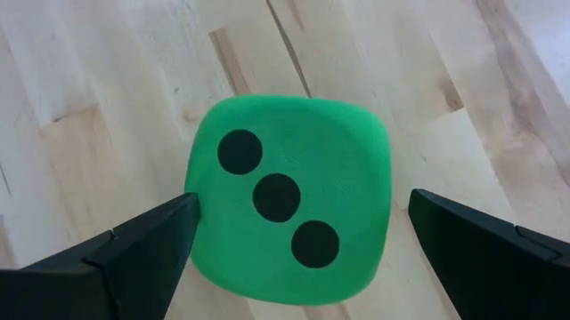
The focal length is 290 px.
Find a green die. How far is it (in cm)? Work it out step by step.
Location: (289, 200)
Edge pixels: (279, 302), (295, 97)
Apparent size = sqrt((295 - 279)**2 + (302 - 97)**2) = 206 px
Actual size ~ 7.7 cm
Distance from the camera = focal length * actual size / apparent size = 290 * 7.7 / 206 = 10.8 cm
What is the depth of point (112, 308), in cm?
6.1
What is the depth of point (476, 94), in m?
0.182
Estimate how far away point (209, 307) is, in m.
0.186
